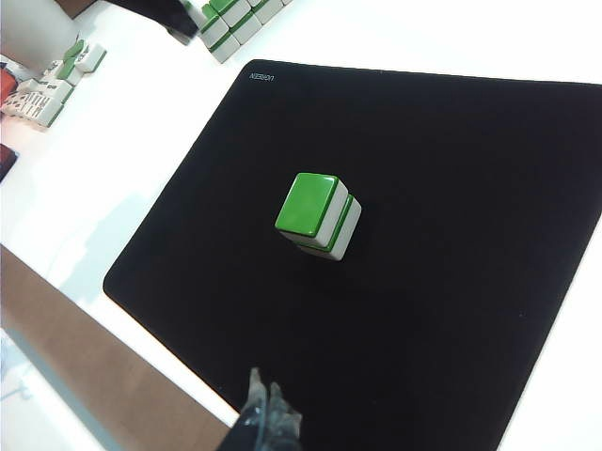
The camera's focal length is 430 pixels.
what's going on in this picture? two green and white tiles that look like mahjong tiles are stacked on a black mat, with more tiles off toward the upper left and dark gripper parts poking in at the edges.
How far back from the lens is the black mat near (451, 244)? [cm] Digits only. 26.2
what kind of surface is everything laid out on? it's a white tabletop with a black mat covering much of it.
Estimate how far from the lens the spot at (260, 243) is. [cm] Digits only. 34.0
